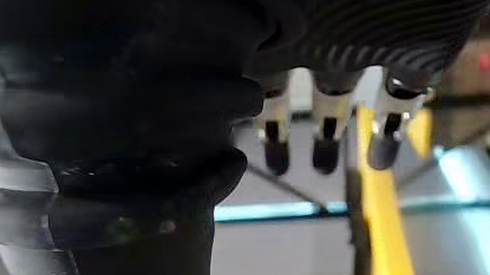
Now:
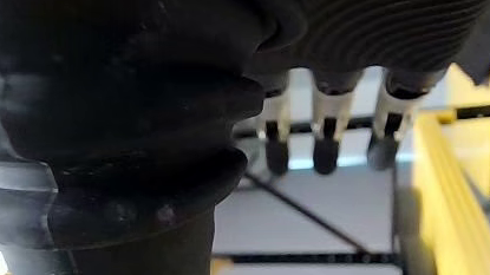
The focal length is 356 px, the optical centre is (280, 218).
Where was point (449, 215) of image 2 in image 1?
[377, 202]
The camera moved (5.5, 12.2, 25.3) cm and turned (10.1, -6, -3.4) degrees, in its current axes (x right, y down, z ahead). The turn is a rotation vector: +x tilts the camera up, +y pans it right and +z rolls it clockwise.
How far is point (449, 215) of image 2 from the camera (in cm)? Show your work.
Match in image 1: (377, 202)
Lens distortion: small
Corrected for the turn = (377, 202) rotated by (-10.1, 6, 3.4) degrees = (418, 273)
Shift in y = 273 − 215 = 58 px
Pixels from centre = 273 − 218 = 55 px
Depth = (focal length × move down − pixels from centre × move ahead) / shift = (356 × 12.2 − 55 × 25.3) / 58 = (4343.2 − 1391.5) / 58 = 2951.7 / 58 = 50.9 cm
